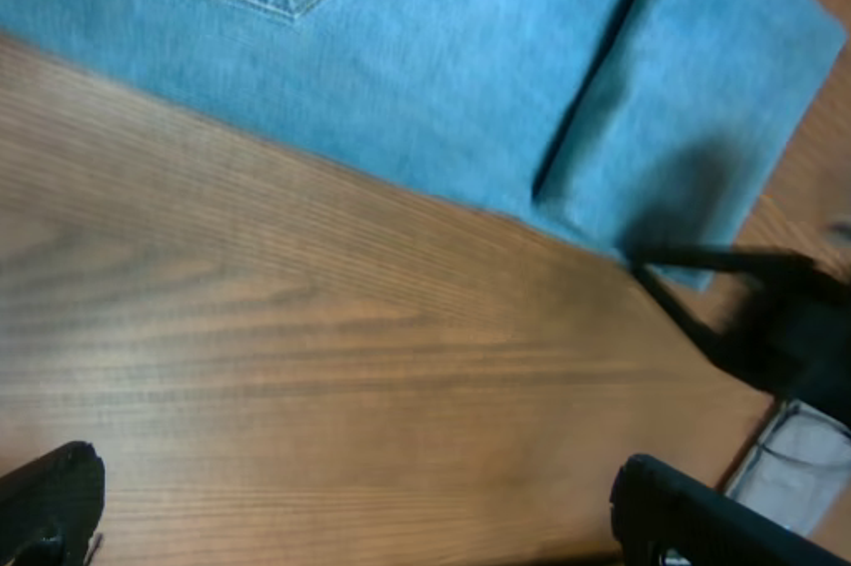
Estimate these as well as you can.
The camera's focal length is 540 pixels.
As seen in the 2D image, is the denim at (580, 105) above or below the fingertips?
above

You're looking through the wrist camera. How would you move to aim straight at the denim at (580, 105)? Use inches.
right by 4.7 in, then up by 1.2 in

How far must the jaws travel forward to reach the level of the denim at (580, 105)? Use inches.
approx. 9.2 in

